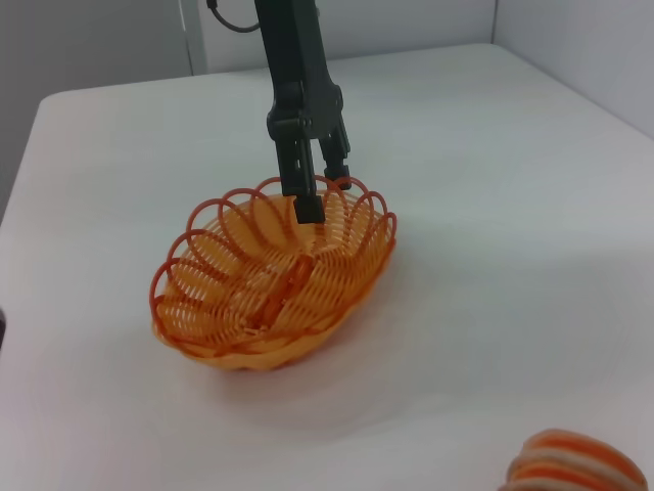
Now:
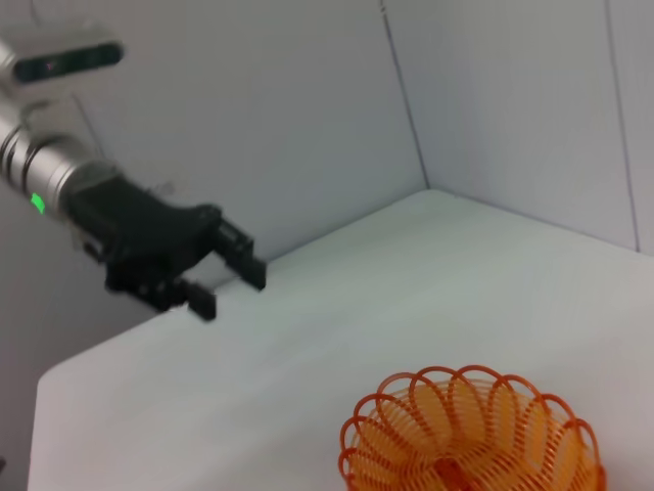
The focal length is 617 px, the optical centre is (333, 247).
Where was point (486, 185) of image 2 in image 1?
[553, 55]
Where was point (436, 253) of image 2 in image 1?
[479, 106]
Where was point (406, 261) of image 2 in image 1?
[445, 105]
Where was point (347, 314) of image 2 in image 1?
[372, 135]
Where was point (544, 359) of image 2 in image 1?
[557, 225]
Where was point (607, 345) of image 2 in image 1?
[624, 230]
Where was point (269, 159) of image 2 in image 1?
out of view
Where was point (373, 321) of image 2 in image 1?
[396, 148]
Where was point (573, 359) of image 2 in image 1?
[586, 233]
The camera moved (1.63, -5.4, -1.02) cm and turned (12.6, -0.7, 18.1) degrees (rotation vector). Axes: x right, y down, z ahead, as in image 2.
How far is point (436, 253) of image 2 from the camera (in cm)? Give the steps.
In image 1: (479, 106)
Lens distortion: small
Corrected for the turn = (479, 106) rotated by (-12.6, 0.7, -18.1) degrees = (453, 204)
Disparity in y = 204 - 253 = -49 px
Pixels from centre = 204 - 247 = -43 px
Depth = (focal length × move down - pixels from centre × move ahead) / disparity = (617 × (-5.4) - (-43) × (-1.02)) / (-49) = (-3331.8 - 43.86) / (-49) = -3375.66 / (-49) = 68.9 cm
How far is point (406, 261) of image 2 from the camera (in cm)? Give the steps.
In image 1: (445, 105)
Lens distortion: small
Corrected for the turn = (445, 105) rotated by (-12.6, 0.7, -18.1) degrees = (422, 213)
Disparity in y = 213 - 261 = -48 px
Pixels from centre = 213 - 247 = -34 px
Depth = (focal length × move down - pixels from centre × move ahead) / disparity = (617 × (-5.4) - (-34) × (-1.02)) / (-48) = (-3331.8 - 34.68) / (-48) = -3366.48 / (-48) = 70.1 cm
